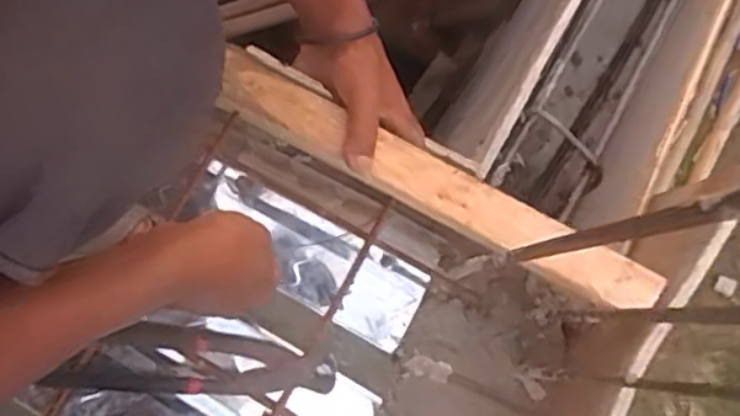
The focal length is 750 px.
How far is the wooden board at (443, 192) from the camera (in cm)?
54.0
